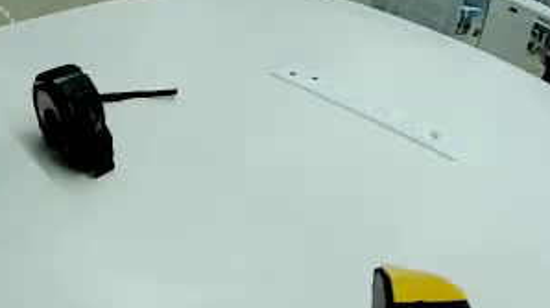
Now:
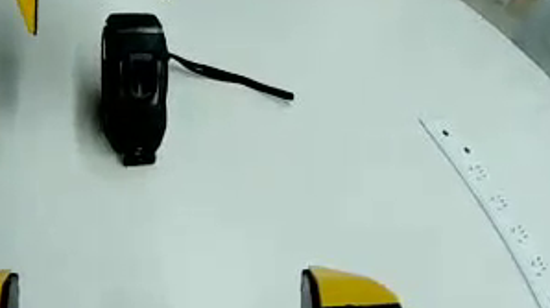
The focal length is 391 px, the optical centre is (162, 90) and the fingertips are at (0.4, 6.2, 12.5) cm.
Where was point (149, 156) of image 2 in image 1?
[111, 163]
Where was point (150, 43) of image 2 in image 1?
[84, 82]
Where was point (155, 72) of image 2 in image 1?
[95, 100]
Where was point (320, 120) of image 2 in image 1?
[206, 102]
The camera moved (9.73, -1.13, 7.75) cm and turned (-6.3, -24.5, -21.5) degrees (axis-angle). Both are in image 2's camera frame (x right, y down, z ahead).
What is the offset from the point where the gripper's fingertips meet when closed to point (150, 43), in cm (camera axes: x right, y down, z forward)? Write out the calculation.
In image 1: (84, 82)
Lens distortion: small
Corrected for the turn = (84, 82) rotated by (6.3, 24.5, 21.5) degrees = (267, 42)
Shift in x = 267 - 150 = 117 px
Pixels from centre = 267 - 162 = 105 px
Depth = (focal length × move right - pixels from centre × move ahead) / shift = (391 × 9.73 - 105 × 7.75) / 117 = (3804.43 - 813.75) / 117 = 2990.68 / 117 = 25.6 cm
Right of the camera = (x - centre x) × depth / focal length = (150 - 162) × 25.6 / 391 = -0.8 cm
Down from the camera = (y - centre y) × depth / focal length = (43 - 90) × 25.6 / 391 = -3.1 cm
Offset = (right, down, depth) - fingertips = (-0.8, -3.1, 25.6) - (0.4, 6.2, 12.5) = (-1.2, -9.3, 13.1) cm
Between the fingers? no
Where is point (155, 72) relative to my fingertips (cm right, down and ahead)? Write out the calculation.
In image 1: (95, 100)
Lens distortion: small
Corrected for the turn = (95, 100) rotated by (6.3, 24.5, 21.5) degrees = (271, 63)
Shift in x = 271 - 155 = 116 px
Pixels from centre = 271 - 162 = 109 px
Depth = (focal length × move right - pixels from centre × move ahead) / shift = (391 × 9.73 - 109 × 7.75) / 116 = (3804.43 - 844.75) / 116 = 2959.68 / 116 = 25.5 cm
Right of the camera = (x - centre x) × depth / focal length = (155 - 162) × 25.5 / 391 = -0.5 cm
Down from the camera = (y - centre y) × depth / focal length = (72 - 90) × 25.5 / 391 = -1.2 cm
Offset = (right, down, depth) - fingertips = (-0.5, -1.2, 25.5) - (0.4, 6.2, 12.5) = (-0.9, -7.4, 13.0) cm
Between the fingers? no
